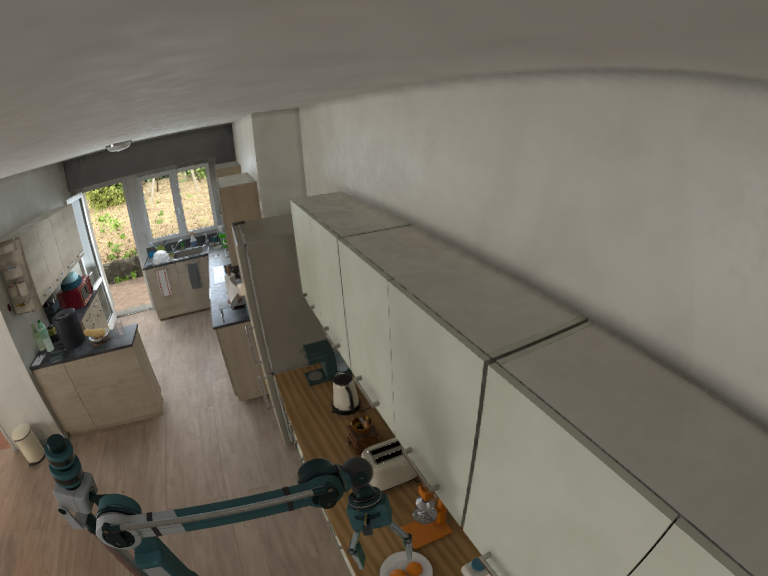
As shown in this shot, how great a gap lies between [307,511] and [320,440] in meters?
0.949

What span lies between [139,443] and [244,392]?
48.12 inches

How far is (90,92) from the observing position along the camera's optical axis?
44.9cm

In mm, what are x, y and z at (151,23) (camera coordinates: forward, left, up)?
(244, 198, 226)

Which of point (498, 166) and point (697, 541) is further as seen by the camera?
point (498, 166)

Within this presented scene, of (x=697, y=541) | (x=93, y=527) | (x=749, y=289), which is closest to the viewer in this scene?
(x=697, y=541)

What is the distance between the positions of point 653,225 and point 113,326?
6631 millimetres

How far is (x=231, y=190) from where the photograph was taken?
3069 mm

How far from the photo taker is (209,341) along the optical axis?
483.7cm

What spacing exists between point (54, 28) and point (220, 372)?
14.812 feet

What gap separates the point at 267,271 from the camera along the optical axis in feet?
8.336

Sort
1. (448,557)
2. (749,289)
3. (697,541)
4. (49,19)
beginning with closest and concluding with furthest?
1. (49,19)
2. (697,541)
3. (749,289)
4. (448,557)

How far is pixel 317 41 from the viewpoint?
1.502ft

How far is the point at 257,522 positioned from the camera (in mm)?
2476

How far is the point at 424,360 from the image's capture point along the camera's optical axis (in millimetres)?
994

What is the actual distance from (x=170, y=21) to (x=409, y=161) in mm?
1299

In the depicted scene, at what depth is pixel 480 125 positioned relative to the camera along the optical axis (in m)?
1.054

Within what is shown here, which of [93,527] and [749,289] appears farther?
[93,527]

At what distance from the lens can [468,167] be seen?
1.161 meters

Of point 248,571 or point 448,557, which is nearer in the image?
point 448,557

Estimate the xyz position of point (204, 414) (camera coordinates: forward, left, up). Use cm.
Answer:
(356.7, 180.3, -127.1)

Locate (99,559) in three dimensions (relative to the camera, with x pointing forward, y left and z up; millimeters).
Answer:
(1942, 2149, -2051)

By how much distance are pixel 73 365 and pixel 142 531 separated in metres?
3.230
